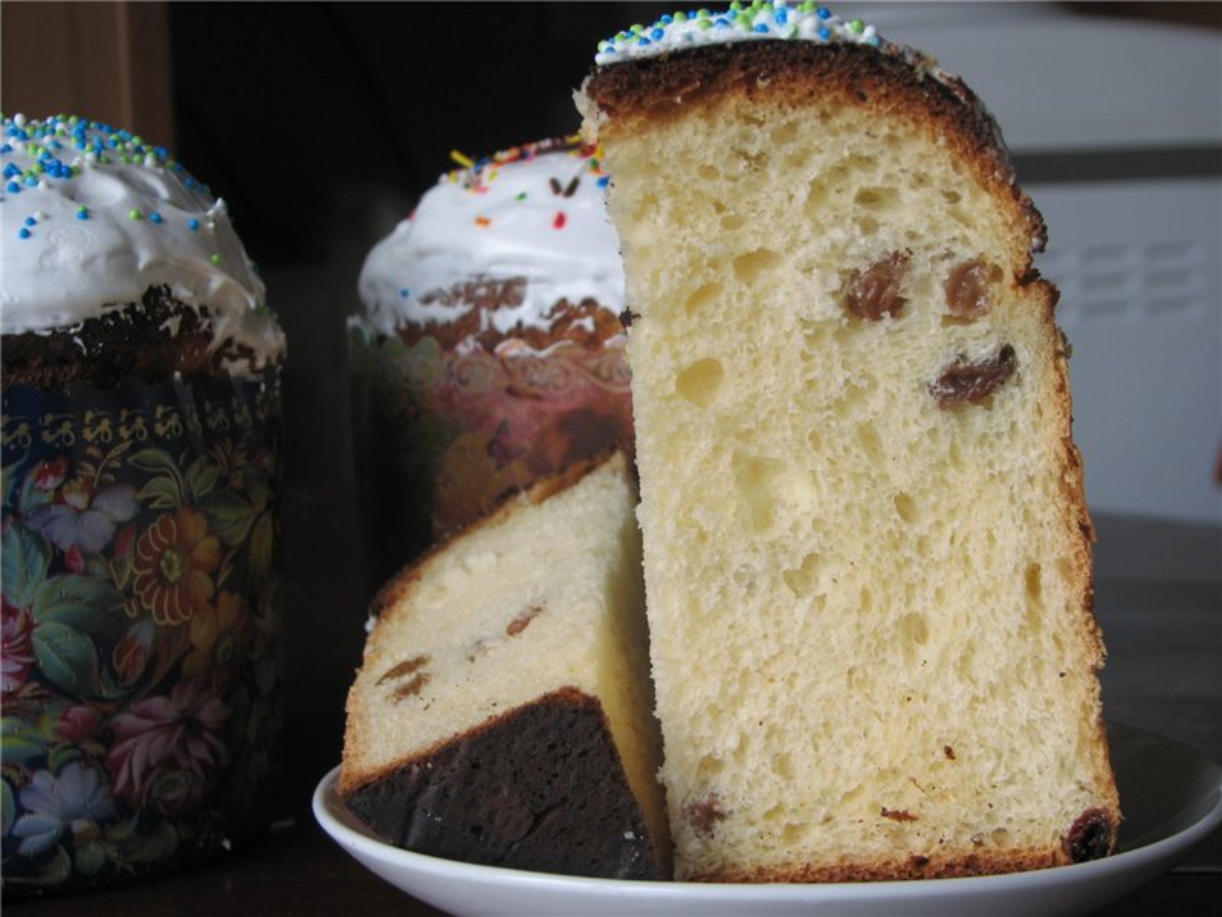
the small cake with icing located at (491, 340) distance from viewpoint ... 49.2 cm
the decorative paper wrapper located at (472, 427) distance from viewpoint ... 49.5 cm
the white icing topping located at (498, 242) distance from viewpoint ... 48.8 cm
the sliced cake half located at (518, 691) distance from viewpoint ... 36.7 cm
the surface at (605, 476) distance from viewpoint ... 46.0 cm
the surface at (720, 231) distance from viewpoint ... 36.9 cm
